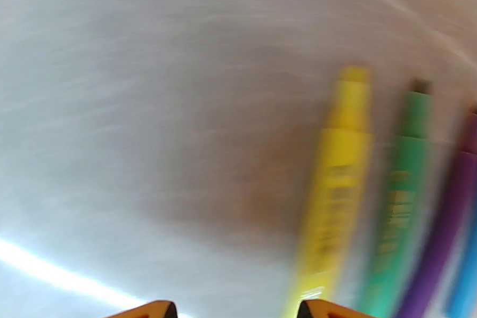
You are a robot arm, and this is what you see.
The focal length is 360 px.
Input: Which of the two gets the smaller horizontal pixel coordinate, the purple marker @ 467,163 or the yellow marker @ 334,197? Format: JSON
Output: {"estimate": "the yellow marker"}
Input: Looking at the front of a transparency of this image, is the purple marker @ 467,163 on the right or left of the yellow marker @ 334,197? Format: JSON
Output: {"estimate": "right"}
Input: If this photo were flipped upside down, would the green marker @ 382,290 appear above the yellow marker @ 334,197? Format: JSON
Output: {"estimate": "yes"}
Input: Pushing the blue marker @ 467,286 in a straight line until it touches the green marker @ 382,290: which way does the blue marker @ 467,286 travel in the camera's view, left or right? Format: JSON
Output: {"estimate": "left"}
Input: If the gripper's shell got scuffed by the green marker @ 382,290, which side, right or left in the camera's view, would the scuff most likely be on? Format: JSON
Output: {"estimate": "right"}
